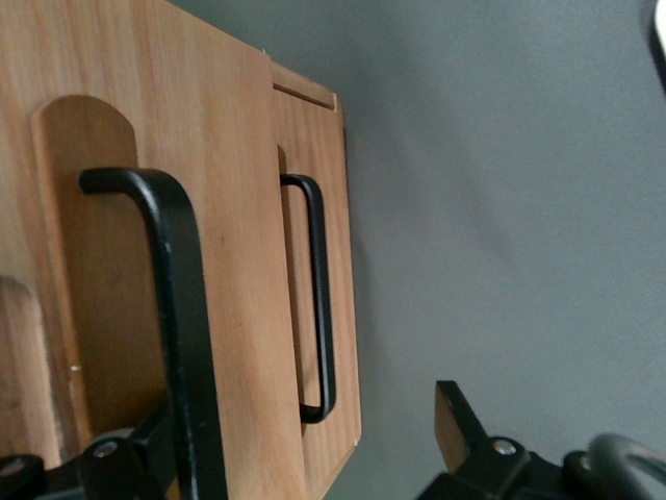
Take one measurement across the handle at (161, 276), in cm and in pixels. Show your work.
Real span ≈ 10.0 cm
Opposite edges: (126, 168), (224, 465)
Span in the image = sqrt((224 - 126)^2 + (465 - 168)^2) = 313 px
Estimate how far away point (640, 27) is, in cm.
27.1
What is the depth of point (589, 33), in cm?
28.3
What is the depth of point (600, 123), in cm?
28.8
